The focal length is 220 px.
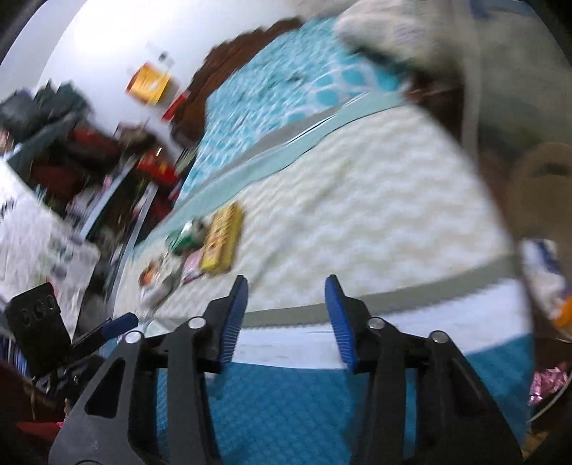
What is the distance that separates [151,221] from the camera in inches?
68.99

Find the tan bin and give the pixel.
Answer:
(536, 186)

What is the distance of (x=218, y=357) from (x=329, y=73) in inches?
25.26

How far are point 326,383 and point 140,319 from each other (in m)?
0.51

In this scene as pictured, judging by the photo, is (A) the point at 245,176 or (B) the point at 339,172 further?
(A) the point at 245,176

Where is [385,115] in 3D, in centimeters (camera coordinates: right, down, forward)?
(14.8, -16.9, 27.0)

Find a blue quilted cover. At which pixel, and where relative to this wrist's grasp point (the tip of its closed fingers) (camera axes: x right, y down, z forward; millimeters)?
(286, 411), offset (-1, 118, 11)

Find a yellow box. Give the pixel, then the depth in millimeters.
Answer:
(223, 243), 322 millimeters

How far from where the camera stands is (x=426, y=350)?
0.06m

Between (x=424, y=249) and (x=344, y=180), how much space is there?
13.6 cm

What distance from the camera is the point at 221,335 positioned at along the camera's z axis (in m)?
0.07

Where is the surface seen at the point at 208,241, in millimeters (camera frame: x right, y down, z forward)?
(-127, 19, 350)

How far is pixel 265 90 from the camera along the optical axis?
107.3 cm

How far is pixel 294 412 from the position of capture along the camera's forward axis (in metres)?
0.14

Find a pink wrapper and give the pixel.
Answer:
(193, 267)

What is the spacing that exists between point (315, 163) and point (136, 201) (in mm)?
1923

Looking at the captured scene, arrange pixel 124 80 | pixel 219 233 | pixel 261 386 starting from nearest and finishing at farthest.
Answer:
1. pixel 261 386
2. pixel 219 233
3. pixel 124 80

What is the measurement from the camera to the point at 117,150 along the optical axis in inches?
57.80

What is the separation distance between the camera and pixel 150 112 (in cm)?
173.6

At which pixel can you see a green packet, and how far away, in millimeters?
(186, 238), 397 millimeters

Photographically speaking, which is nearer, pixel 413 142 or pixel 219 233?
pixel 413 142

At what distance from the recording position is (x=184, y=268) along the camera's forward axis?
40.7 cm
